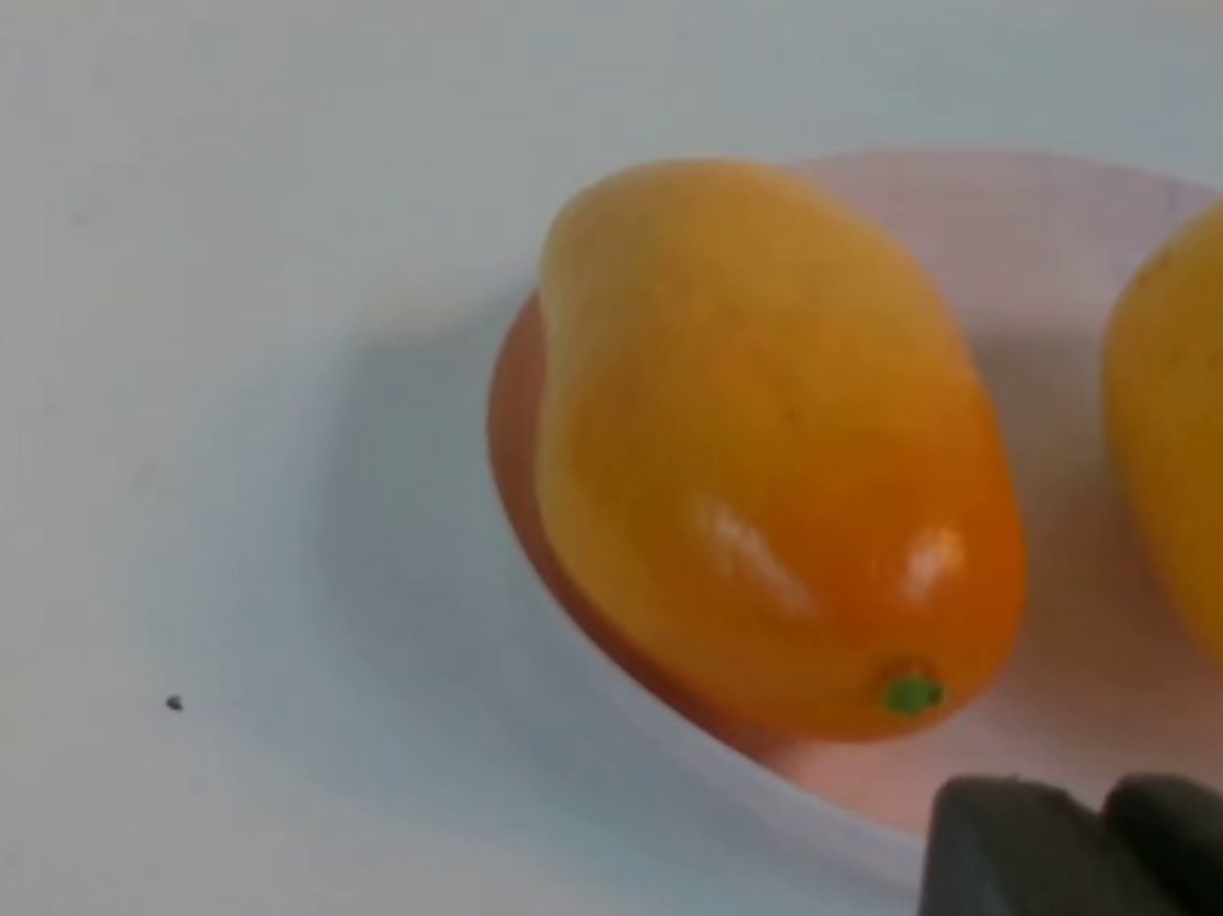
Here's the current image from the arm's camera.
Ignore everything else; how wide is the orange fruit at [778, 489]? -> 6.3 cm
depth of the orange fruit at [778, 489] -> 23.9 cm
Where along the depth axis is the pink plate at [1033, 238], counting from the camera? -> 36.3 cm
